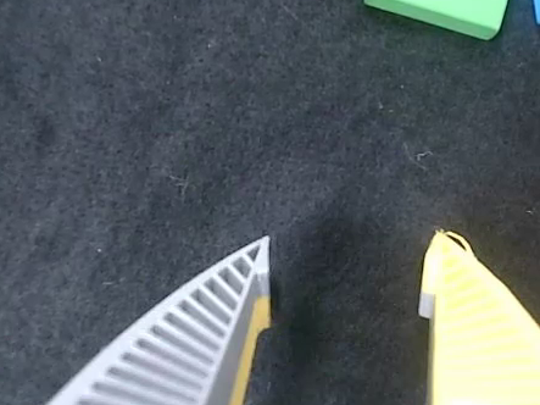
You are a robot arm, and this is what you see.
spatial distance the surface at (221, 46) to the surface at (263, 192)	0.04 metres
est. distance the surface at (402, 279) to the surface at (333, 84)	0.06 metres
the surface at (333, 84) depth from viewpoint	0.15 metres
